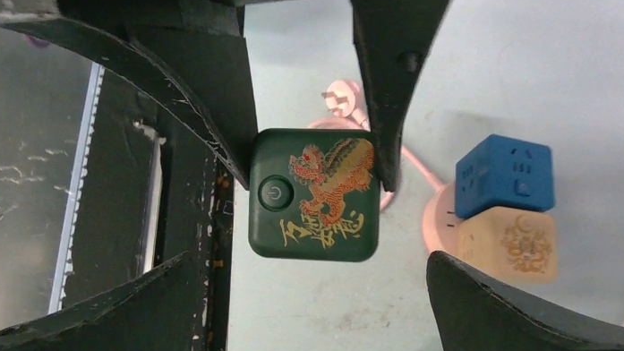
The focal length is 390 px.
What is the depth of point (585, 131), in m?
0.449
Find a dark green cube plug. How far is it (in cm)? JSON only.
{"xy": [316, 185], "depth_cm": 16.2}
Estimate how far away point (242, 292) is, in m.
0.347
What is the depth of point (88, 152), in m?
0.358
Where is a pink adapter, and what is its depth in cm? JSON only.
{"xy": [342, 95], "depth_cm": 38.5}
